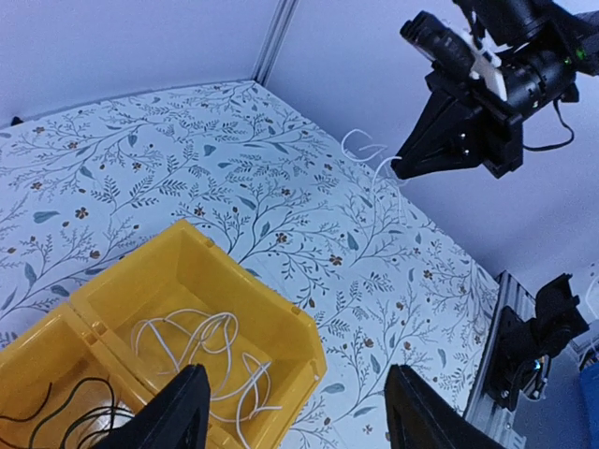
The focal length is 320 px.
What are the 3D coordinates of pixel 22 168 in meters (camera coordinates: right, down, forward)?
(-0.352, -0.066, 0.302)

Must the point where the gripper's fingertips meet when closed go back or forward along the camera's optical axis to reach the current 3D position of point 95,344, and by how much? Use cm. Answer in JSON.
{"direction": "forward", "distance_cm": 6.9}

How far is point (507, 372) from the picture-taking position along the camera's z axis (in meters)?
0.36

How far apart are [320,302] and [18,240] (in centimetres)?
34.3

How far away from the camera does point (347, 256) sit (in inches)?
16.46

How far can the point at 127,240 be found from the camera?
1.011ft

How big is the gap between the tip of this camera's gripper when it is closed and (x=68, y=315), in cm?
16.5

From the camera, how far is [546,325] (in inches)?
12.39

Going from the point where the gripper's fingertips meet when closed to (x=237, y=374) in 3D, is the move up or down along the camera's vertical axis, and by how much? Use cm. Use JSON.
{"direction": "down", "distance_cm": 8.5}

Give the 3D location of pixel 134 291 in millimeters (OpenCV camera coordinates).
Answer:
(-132, 58, 233)

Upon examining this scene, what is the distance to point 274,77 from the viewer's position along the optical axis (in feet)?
2.45

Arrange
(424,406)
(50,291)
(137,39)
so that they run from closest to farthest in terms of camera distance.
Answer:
(424,406) < (50,291) < (137,39)

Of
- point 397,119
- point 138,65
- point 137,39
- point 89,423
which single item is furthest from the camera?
point 397,119

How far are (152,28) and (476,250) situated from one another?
2.488 ft

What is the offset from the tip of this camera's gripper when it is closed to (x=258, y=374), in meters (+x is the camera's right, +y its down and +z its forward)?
(-0.034, 0.088, 0.170)

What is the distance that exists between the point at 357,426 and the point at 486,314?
1.035 ft

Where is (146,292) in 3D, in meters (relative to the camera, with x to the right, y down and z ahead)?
(-0.132, 0.064, 0.255)

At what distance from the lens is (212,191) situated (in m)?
0.41

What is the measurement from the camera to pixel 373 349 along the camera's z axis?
332 mm

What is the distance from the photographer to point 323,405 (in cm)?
26.6

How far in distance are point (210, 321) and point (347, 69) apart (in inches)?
22.50

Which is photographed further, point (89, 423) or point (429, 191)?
point (429, 191)

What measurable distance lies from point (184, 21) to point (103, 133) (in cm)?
26.8

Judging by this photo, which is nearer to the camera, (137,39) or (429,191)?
(137,39)

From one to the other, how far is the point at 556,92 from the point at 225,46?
0.62 m

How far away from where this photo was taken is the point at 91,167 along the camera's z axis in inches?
13.84

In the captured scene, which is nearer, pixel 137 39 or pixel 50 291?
pixel 50 291
